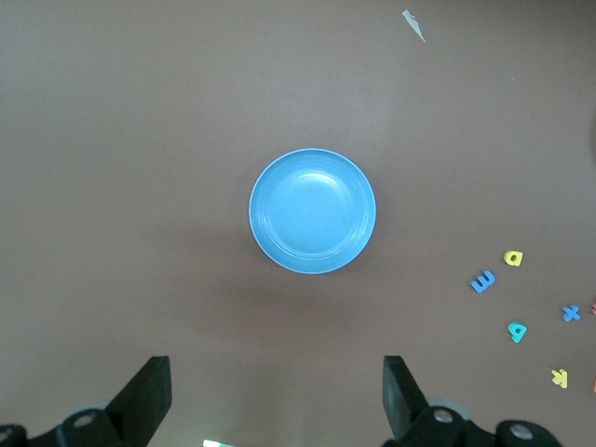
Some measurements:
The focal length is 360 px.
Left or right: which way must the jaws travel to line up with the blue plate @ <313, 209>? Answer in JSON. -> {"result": "right"}
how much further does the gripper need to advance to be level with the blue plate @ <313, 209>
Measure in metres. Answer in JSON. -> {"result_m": 0.421}
